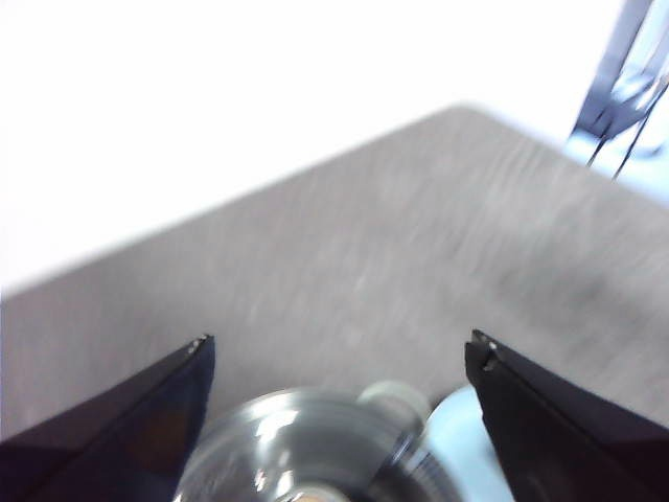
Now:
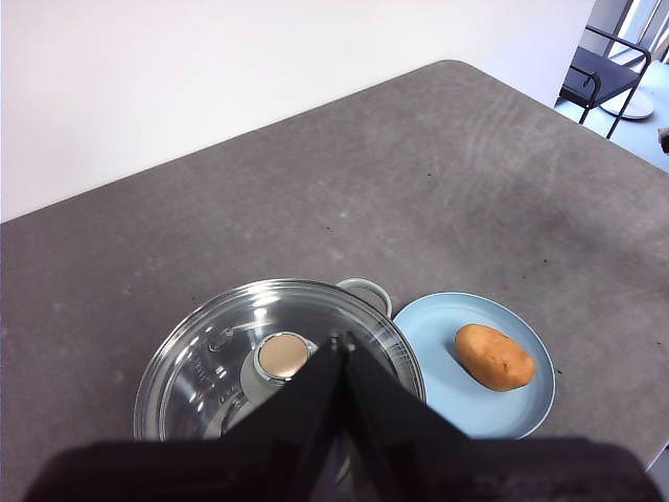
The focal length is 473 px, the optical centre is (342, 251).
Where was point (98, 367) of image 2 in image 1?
hidden
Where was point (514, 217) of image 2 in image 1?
[550, 282]
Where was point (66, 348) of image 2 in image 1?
hidden
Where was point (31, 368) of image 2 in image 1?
out of view
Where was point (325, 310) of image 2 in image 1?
[348, 432]
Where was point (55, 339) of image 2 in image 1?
hidden
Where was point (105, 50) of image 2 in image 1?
[92, 114]
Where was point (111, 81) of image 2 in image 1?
[99, 145]
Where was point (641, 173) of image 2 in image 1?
out of view
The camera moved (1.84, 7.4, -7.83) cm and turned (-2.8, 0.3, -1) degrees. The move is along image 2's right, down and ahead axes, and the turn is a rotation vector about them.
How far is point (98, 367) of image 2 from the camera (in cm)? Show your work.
In image 1: hidden, so can't triangulate
Depth by eye: about 56.4 cm
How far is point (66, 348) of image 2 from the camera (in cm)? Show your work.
In image 1: hidden, so can't triangulate
Depth by eye: about 57.8 cm
